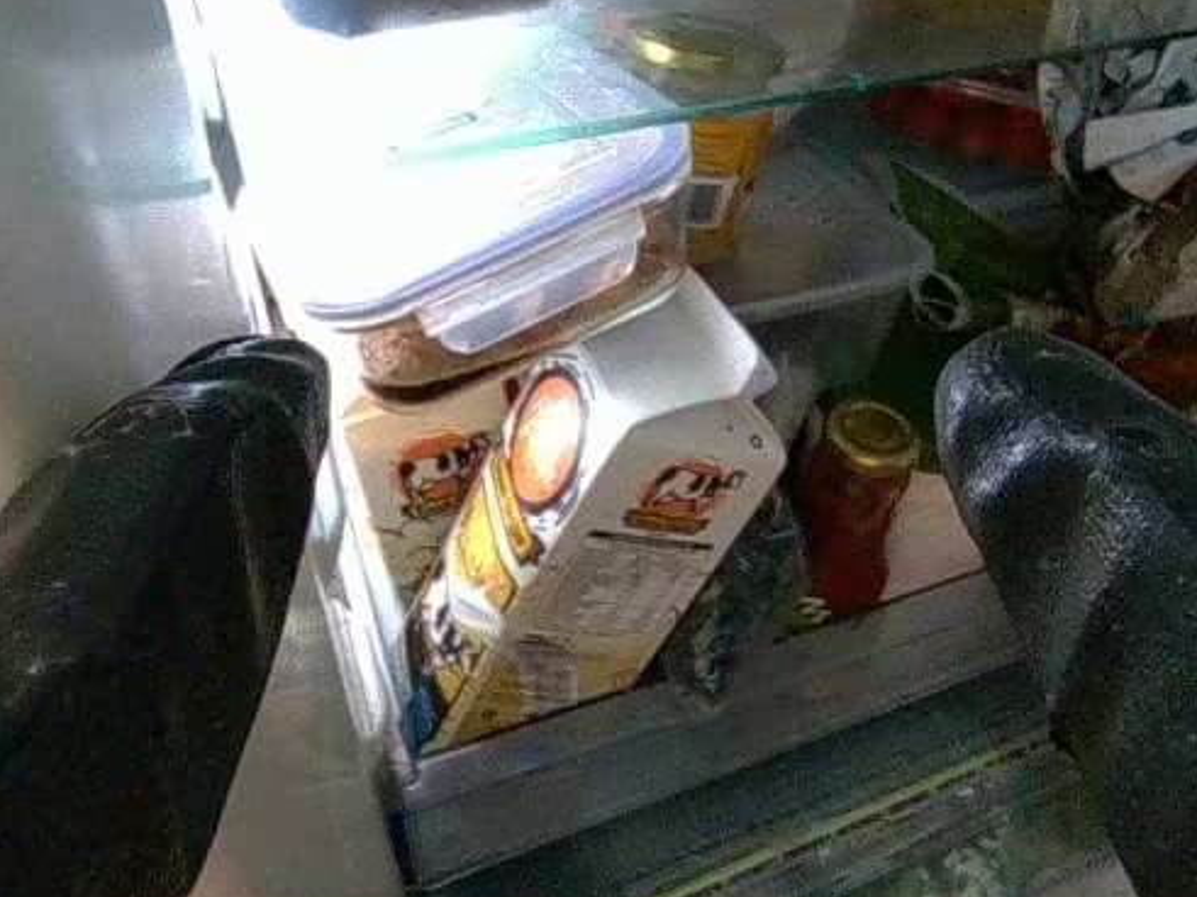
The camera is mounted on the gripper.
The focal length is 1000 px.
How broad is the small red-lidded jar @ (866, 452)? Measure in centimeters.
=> 4.0 cm or so.
